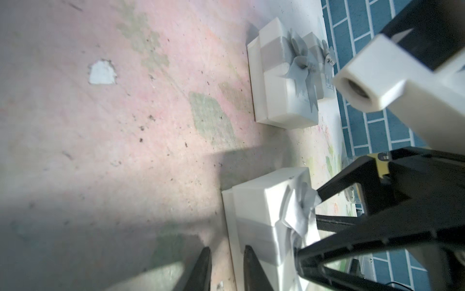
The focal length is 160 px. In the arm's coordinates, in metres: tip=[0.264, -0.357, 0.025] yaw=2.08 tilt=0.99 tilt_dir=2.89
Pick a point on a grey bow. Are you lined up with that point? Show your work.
Grey bow: pixel (301, 63)
Spot straight below the gripper: (218, 245)
Gap right in the picture: about 0.057 m
Gap up in the picture: about 0.129 m
Picture right, in the arm's axes = (cos(yaw), sin(yaw)) = (cos(2.08), sin(2.08)) = (-0.487, 0.873)
Picture up, in the arm's axes = (-sin(yaw), cos(yaw)) = (-0.873, -0.487)
Move = gap right * picture right + gap up * picture up = 0.057 * (-0.487, 0.873) + 0.129 * (-0.873, -0.487) = (-0.140, -0.013) m
New position = tip + move = (0.264, -0.357) + (-0.140, -0.013) = (0.124, -0.370) m
Distance to move = sqrt((-0.140)^2 + (-0.013)^2) = 0.141 m
Lined up (within 0.02 m)? 0.141 >= 0.02, so no
